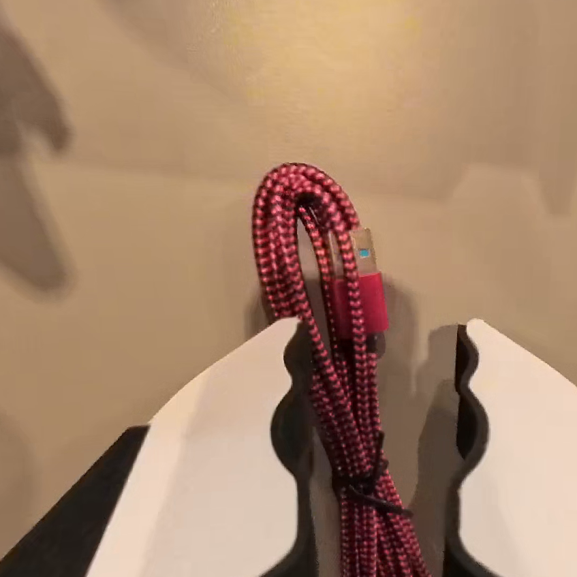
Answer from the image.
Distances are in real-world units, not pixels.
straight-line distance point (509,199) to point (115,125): 0.106 meters
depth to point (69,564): 0.072 meters
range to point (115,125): 0.158 meters
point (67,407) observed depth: 0.171 meters
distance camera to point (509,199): 0.151 meters
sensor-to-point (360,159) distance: 0.154 meters
